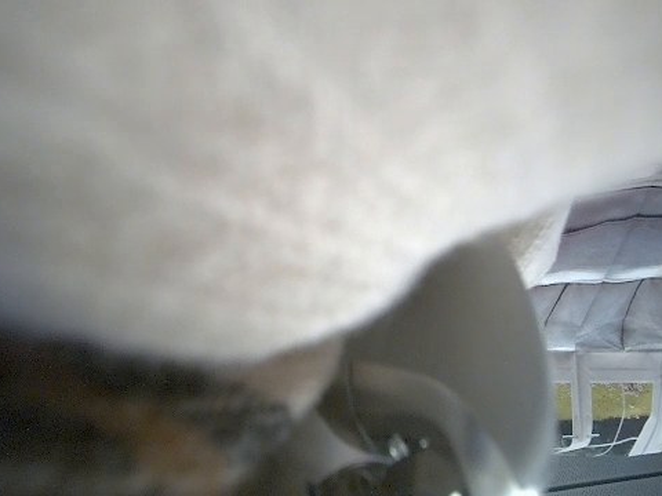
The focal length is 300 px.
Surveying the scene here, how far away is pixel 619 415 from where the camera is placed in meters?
0.642

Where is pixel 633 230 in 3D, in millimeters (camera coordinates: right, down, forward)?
(525, -27, 551)

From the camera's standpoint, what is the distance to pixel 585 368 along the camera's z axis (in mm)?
645

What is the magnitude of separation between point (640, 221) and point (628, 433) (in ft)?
1.402

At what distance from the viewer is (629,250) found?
0.572m

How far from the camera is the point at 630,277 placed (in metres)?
0.605

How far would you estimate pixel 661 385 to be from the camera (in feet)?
2.149

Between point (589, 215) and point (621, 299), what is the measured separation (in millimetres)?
289

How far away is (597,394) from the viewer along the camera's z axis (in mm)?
640

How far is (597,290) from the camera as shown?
61.0 cm

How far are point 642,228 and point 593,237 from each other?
125mm

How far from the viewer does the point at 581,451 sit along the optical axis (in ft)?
2.095

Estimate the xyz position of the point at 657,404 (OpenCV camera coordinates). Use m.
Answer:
(0.680, 0.303, 0.656)

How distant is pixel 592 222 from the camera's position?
0.485 metres

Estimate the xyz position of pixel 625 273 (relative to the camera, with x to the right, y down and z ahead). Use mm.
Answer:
(556, 45, 597)
